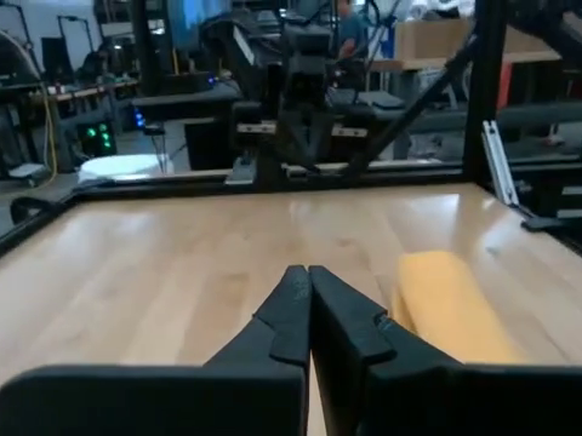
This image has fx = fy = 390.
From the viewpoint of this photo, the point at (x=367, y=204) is 676 millimetres away.
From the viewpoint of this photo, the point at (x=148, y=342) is 366 millimetres away.
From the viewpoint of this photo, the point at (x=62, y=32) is 3961 millimetres away.
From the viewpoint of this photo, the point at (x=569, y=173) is 722 millimetres away.
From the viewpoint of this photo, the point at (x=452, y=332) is 299 millimetres away.
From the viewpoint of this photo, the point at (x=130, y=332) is 381 millimetres away.
